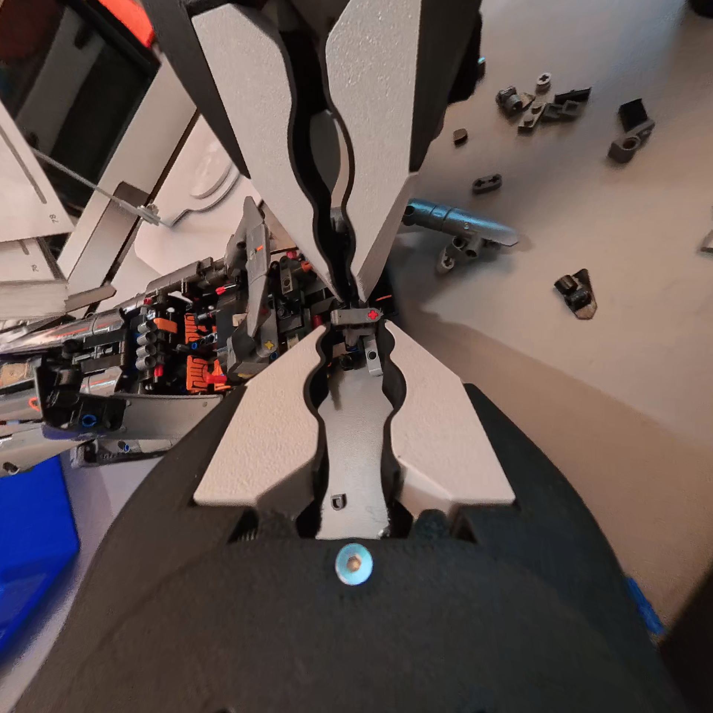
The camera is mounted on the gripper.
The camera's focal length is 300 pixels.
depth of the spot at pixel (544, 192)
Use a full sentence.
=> Along the camera's viewing axis, the spot at pixel (544, 192) is 16.0 cm out.
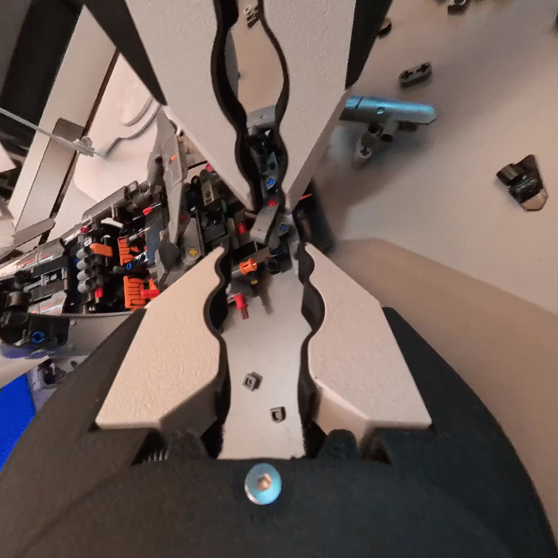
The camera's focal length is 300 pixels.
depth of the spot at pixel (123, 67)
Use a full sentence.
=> Along the camera's viewing axis, the spot at pixel (123, 67) is 32.3 cm out.
